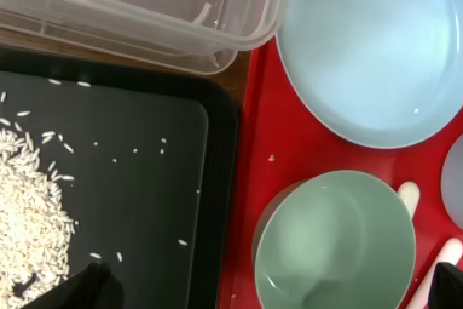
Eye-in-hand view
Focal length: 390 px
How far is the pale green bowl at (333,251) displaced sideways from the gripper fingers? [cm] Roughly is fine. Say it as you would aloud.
right four centimetres
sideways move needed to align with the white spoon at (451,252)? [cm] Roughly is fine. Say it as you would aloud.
right fifteen centimetres
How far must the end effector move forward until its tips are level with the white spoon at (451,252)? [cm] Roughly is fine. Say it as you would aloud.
nineteen centimetres
